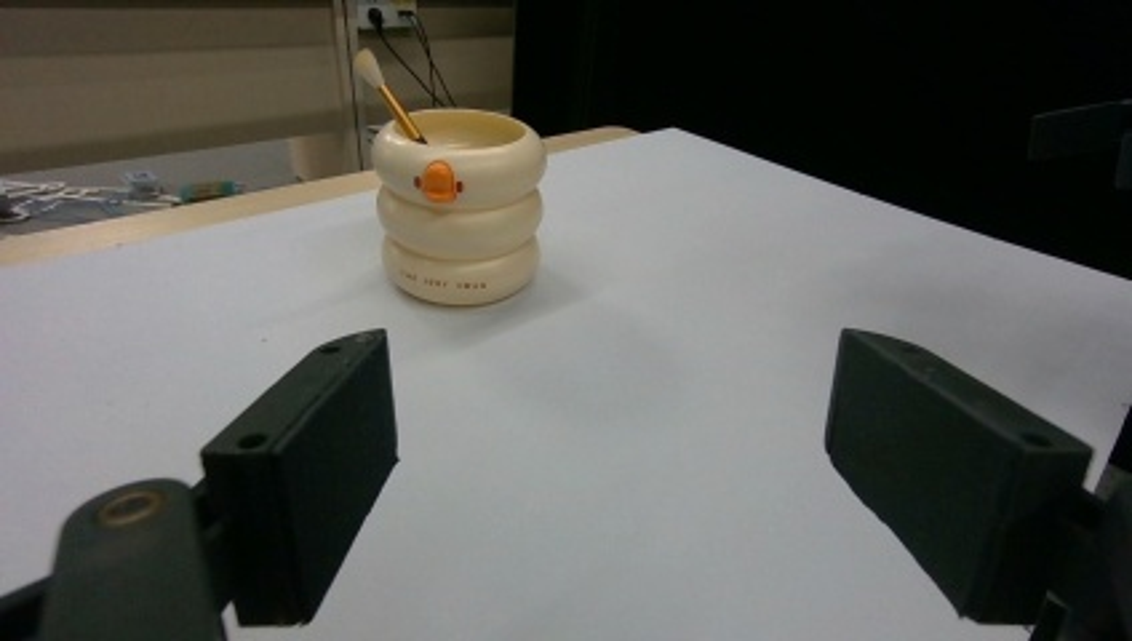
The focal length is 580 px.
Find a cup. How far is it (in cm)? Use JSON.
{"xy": [457, 193], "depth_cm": 31.2}
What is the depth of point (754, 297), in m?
0.405
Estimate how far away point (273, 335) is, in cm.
32.7
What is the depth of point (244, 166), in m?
1.847
